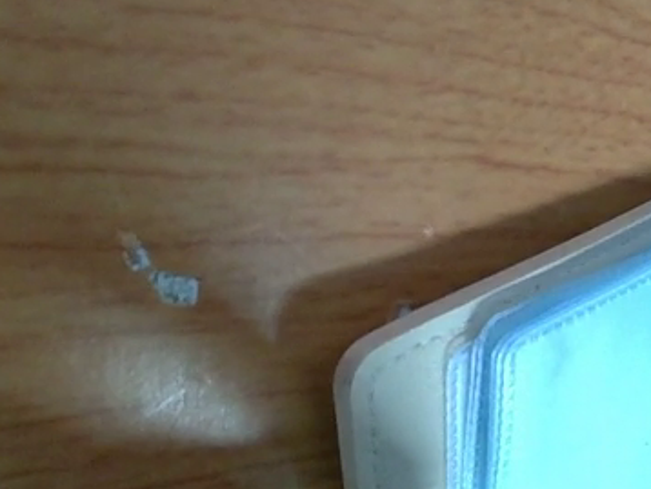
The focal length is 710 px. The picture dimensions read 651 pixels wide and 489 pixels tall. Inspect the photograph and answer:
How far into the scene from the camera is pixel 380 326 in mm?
91

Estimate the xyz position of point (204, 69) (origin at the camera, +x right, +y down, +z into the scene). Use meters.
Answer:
(-0.011, -0.016, 0.069)

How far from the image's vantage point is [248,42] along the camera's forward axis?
0.071 m

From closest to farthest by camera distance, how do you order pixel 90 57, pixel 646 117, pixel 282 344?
pixel 90 57 → pixel 282 344 → pixel 646 117

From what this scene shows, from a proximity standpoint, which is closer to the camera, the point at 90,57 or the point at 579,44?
the point at 90,57

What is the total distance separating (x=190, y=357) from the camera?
3.05 inches

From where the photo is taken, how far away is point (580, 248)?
103 millimetres

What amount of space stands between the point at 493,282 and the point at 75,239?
5.5 centimetres

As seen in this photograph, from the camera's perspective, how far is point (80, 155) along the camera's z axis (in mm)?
65

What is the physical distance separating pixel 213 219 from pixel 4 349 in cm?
2.4

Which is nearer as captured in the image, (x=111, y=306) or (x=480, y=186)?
(x=111, y=306)

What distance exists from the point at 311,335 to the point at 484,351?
0.023 meters

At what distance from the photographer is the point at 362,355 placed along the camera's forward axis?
87 mm

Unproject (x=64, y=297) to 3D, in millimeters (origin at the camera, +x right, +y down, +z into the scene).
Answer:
(-25, 5, 68)

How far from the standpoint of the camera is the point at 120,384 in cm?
7.4

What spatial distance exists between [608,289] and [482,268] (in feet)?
0.061

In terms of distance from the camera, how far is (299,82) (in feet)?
0.245

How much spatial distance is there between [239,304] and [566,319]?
0.046m

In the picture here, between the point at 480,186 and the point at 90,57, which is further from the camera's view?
the point at 480,186

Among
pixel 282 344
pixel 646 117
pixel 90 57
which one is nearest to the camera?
pixel 90 57

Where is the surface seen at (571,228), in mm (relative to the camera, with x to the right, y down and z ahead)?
(37, -2, 105)

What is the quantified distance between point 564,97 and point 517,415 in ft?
0.143

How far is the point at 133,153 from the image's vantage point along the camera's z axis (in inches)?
2.67
